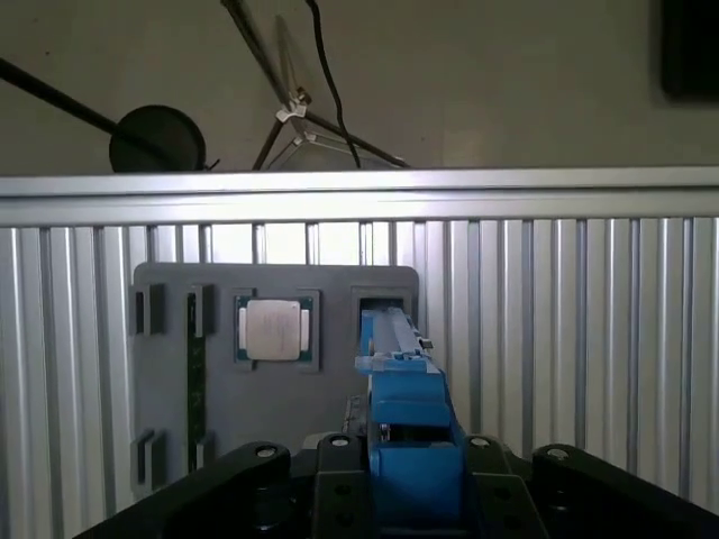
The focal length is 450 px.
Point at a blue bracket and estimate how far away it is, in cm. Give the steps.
Position in the image: (416, 437)
Opposite edges: (367, 422), (453, 411)
Apparent size = sqrt((453 - 367)^2 + (422 - 411)^2) = 87 px
Physical size ≈ 2.3 cm
Distance = focal length * physical size / apparent size = 450 * 2.3 / 87 = 11.9 cm
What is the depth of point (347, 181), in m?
0.331
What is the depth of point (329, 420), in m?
0.318
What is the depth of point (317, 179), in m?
0.331
